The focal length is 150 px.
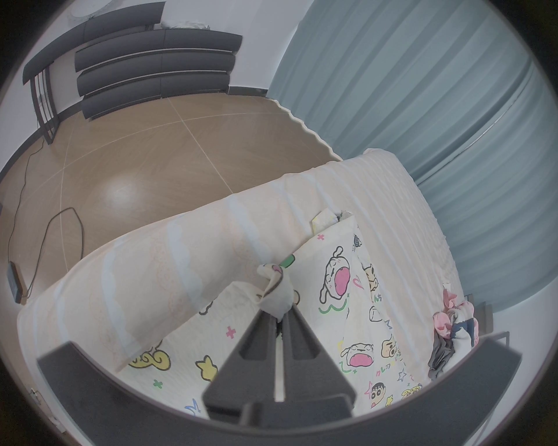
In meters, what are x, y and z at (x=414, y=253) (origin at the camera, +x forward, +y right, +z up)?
(0.314, 0.366, -0.082)

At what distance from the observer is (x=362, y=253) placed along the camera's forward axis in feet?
0.695

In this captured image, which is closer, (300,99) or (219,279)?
(219,279)

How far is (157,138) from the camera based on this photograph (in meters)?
0.623

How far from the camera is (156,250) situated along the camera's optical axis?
118 millimetres

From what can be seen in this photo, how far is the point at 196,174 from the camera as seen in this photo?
64.3cm

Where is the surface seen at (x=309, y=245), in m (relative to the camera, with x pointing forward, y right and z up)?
(0.149, 0.032, -0.023)

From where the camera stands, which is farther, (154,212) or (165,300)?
(154,212)

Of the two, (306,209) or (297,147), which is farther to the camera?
(297,147)

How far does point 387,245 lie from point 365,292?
0.143m

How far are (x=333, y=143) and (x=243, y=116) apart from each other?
0.807 meters

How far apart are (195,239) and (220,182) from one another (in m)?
0.613

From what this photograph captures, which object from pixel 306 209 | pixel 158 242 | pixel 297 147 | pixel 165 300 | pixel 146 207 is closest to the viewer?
pixel 165 300

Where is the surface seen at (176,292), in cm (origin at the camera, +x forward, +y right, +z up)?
(10.9, -8.9, -6.1)

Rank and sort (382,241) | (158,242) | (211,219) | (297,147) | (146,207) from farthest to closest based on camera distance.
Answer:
(297,147) → (146,207) → (382,241) → (211,219) → (158,242)

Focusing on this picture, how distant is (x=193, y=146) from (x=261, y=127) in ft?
1.849

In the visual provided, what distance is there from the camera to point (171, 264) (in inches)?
4.64

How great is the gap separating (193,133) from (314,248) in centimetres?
98.0

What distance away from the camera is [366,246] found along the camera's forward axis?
23.7cm

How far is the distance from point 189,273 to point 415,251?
499 millimetres

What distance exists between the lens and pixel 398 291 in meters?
0.222

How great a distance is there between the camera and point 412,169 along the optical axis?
33.21 inches

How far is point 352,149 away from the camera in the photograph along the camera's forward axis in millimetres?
1129
